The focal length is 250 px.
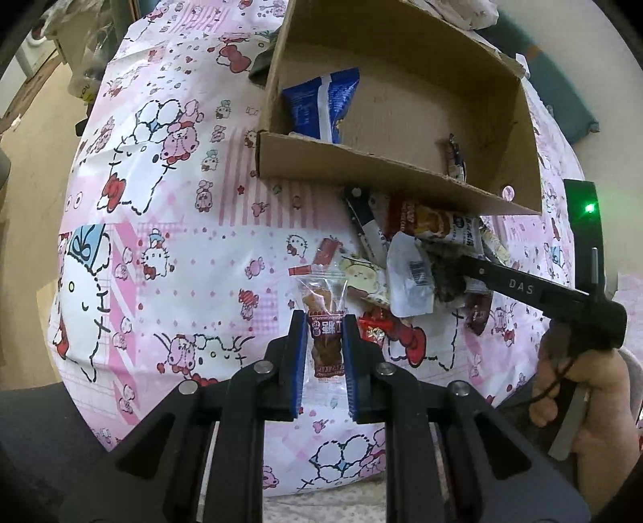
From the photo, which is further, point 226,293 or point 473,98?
point 473,98

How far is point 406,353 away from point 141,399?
229 mm

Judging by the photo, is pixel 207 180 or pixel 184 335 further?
pixel 207 180

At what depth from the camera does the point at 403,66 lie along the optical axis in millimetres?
226

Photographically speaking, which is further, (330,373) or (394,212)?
(394,212)

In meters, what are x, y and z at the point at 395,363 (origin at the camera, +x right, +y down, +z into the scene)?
(0.063, 0.091, 0.195)

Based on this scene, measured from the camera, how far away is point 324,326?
0.12 meters

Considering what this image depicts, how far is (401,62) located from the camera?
21.9 centimetres

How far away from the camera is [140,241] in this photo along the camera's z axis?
0.16 meters

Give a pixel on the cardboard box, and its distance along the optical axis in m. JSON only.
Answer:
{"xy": [402, 173], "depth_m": 0.151}

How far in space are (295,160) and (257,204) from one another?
5.8 centimetres

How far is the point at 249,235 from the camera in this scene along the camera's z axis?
18.8 cm

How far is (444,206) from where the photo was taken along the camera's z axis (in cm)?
22.8

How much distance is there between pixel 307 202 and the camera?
0.21 meters

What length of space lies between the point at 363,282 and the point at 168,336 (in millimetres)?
157

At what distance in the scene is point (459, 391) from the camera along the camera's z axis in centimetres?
6.2

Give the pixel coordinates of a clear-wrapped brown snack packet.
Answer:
(324, 322)

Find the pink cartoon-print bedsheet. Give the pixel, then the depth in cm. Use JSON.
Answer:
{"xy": [193, 250], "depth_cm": 17.1}

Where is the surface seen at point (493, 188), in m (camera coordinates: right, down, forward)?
(0.216, -0.089, 0.252)

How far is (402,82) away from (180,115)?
0.26 metres
